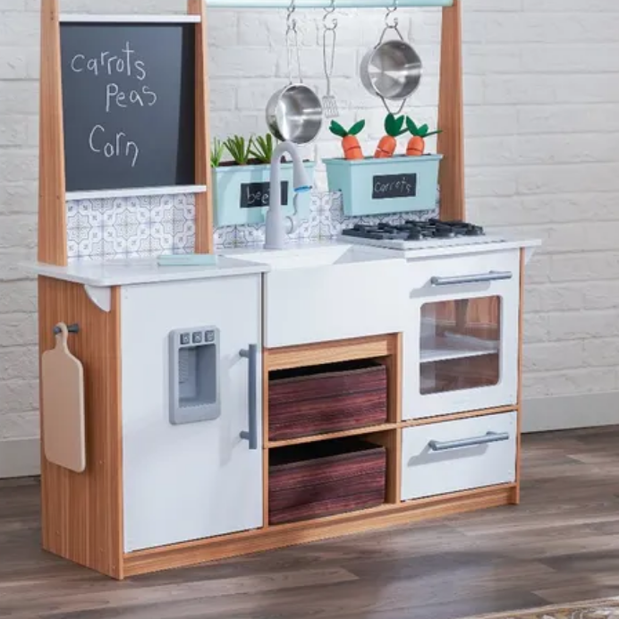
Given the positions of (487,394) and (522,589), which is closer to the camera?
(522,589)

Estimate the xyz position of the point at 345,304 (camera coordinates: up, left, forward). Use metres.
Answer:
(0.01, -0.09, 3.83)

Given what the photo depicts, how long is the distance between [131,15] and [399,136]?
1127 mm

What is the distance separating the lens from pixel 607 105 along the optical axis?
16.6ft

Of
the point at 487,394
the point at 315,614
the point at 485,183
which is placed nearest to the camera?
the point at 315,614

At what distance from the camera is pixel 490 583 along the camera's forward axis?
11.6 feet

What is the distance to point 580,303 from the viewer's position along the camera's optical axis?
5.10m

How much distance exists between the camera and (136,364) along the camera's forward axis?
352 cm

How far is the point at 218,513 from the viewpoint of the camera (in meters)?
3.68

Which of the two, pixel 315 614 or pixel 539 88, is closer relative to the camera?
pixel 315 614

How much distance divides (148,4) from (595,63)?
1.49 meters

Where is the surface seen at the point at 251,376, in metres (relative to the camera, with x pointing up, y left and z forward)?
(-0.15, 0.13, 3.68)

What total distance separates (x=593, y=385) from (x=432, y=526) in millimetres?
1343

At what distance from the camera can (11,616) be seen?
3.28 meters

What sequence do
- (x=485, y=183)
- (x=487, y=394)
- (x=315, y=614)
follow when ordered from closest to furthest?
(x=315, y=614) < (x=487, y=394) < (x=485, y=183)

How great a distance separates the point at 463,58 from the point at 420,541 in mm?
1650

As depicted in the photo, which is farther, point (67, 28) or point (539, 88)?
point (539, 88)

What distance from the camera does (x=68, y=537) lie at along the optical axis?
3683mm

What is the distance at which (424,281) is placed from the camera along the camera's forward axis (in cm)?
399

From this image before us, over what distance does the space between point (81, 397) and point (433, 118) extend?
1.73 meters

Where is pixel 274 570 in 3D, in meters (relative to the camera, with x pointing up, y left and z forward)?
(-0.59, 0.08, 3.63)

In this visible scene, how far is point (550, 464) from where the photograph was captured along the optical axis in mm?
4630

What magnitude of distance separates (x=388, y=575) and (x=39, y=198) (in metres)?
1.20
